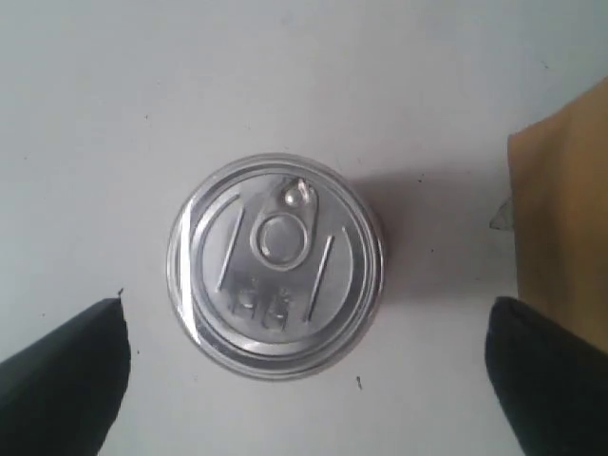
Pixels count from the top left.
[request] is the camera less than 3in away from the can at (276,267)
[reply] nope
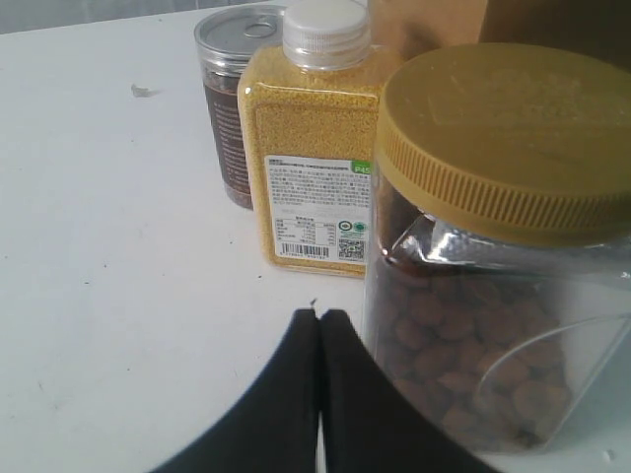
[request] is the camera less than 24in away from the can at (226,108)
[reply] yep
